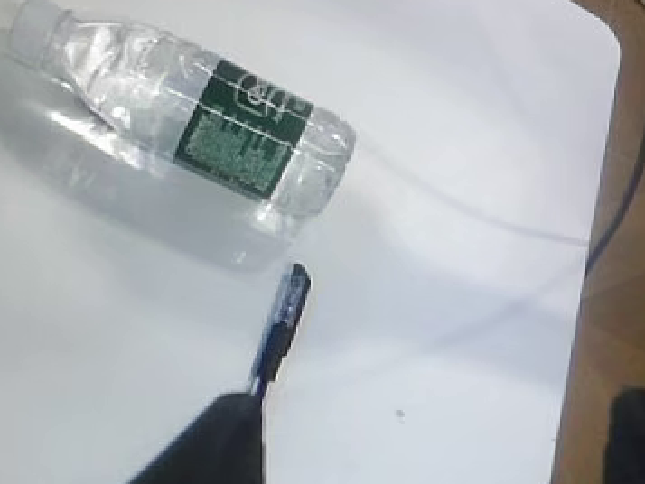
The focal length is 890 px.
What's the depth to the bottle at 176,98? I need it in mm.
461
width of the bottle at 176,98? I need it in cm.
6.1
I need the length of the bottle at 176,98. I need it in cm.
18.2
